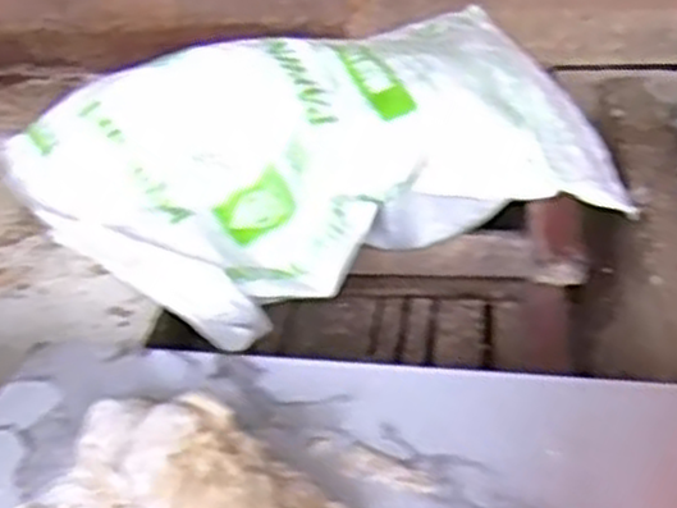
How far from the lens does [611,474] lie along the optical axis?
55.4 centimetres

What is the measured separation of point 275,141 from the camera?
3.592ft

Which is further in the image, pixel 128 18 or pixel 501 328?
pixel 128 18

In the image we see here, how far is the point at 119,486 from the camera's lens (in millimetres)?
533

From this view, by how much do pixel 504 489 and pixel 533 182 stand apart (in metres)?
0.601

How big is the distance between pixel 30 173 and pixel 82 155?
0.062m

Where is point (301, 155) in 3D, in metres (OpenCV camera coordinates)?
(-0.041, -0.109, 1.075)

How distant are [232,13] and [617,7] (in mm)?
639

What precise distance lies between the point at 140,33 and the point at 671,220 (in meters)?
0.956

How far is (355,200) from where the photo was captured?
1062 mm

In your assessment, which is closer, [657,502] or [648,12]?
[657,502]

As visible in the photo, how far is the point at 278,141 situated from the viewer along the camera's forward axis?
1094mm

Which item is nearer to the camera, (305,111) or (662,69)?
(305,111)

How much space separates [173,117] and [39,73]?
616 mm

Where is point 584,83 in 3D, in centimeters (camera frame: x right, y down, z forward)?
(41.3, -28.6, 162.2)

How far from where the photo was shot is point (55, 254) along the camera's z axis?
1.196m

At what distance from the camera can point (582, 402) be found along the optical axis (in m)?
0.606

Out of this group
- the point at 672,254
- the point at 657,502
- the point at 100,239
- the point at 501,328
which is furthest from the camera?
the point at 501,328

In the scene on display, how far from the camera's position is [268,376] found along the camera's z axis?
2.154 feet

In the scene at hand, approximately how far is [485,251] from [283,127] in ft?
0.983

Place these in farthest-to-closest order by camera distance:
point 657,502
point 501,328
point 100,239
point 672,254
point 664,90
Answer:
1. point 664,90
2. point 501,328
3. point 672,254
4. point 100,239
5. point 657,502

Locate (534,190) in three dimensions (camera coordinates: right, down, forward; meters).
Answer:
(0.224, -0.073, 1.107)

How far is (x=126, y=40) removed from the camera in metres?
1.672
